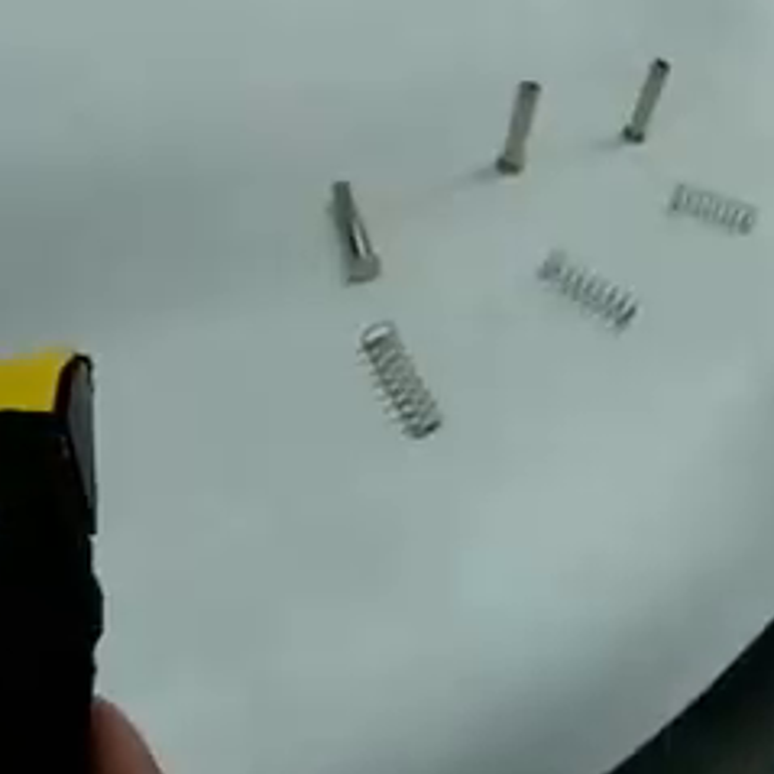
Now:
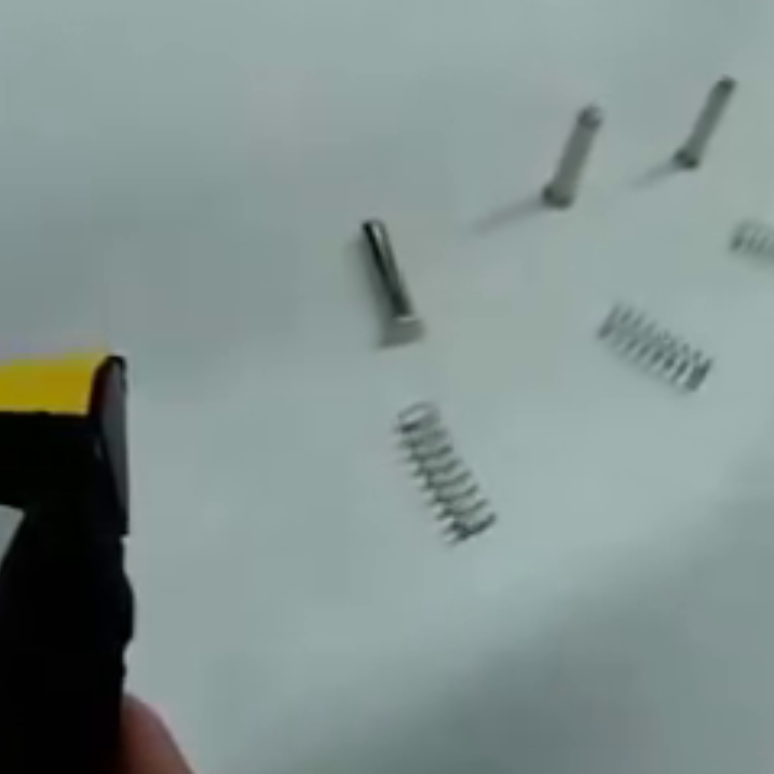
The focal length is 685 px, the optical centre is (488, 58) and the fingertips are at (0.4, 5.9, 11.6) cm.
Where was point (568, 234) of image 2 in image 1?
[518, 197]
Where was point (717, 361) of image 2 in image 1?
[647, 301]
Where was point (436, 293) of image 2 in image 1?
[394, 242]
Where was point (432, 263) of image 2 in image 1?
[392, 218]
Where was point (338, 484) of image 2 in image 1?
[307, 391]
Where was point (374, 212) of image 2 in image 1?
[341, 175]
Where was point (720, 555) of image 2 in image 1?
[646, 462]
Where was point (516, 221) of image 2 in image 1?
[471, 187]
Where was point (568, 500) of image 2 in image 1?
[508, 413]
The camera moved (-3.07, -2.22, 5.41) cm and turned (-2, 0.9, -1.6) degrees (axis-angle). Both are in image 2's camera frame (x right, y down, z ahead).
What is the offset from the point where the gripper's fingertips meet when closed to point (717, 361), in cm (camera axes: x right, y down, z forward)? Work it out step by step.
Same point in image 1: (647, 301)
Lens distortion: too large to triangulate
Depth by eye ≈ 27.9 cm
Right of the camera ≈ 10.5 cm
Down from the camera ≈ 13.8 cm
From the fingertips = (right, down, depth) - fingertips = (10.5, 13.8, 27.9) - (0.4, 5.9, 11.6) = (10.1, 7.9, 16.3) cm
Would the fingertips close on that exact spot? no
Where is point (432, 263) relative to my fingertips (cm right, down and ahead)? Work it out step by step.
Same point in image 1: (392, 218)
Lens distortion: small
Corrected for the turn = (392, 218) rotated by (2, -0.9, 1.6) degrees = (378, 190)
Parallax in y = 190 - 263 = -73 px
Pixels from centre = 190 - 58 = 132 px
Depth = (focal length * move down - pixels from centre * move ahead) / parallax = (685 * (-2.22) - 132 * 5.41) / (-73) = (-1520.7 - 714.12) / (-73) = -2234.82 / (-73) = 30.6 cm
Right of the camera ≈ -2.6 cm
Down from the camera ≈ 9.4 cm
From the fingertips = (right, down, depth) - fingertips = (-2.6, 9.4, 30.6) - (0.4, 5.9, 11.6) = (-3.0, 3.5, 19.0) cm
Would the fingertips close on that exact spot? no
